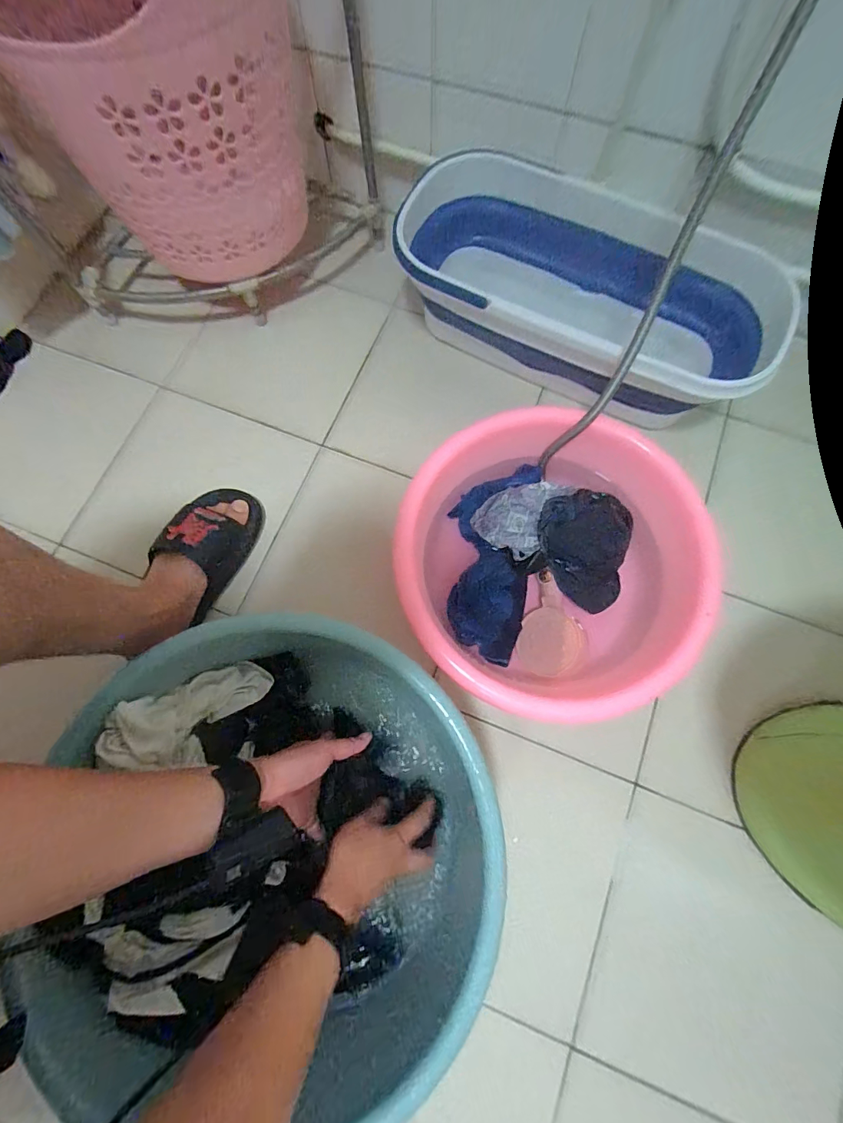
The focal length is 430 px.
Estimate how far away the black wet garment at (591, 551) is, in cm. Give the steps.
Edges: (586, 489), (586, 612)
Actual span ~ 16.6 cm
Span in the image = 612 - 489 = 123 px
Depth = focal length * actual span / span in the image = 430 * 16.6 / 123 = 58.0 cm
